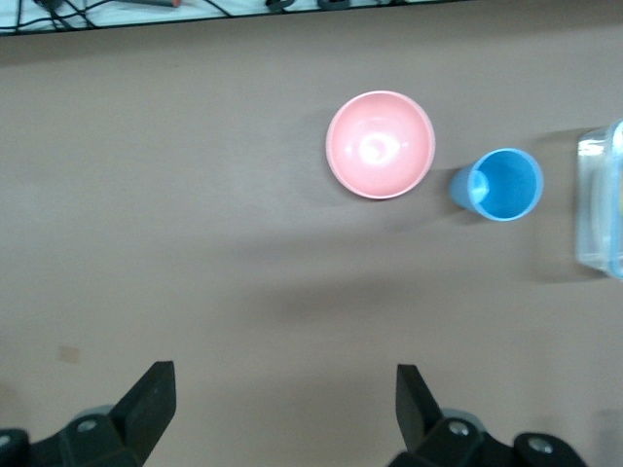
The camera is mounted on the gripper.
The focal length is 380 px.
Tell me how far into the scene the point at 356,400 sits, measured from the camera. about 0.567 m
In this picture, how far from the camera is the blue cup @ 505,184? about 0.493 m
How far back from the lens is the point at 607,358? about 0.565 m
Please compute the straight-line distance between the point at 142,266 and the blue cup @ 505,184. about 0.518 m
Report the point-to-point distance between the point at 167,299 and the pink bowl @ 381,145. about 0.379 m
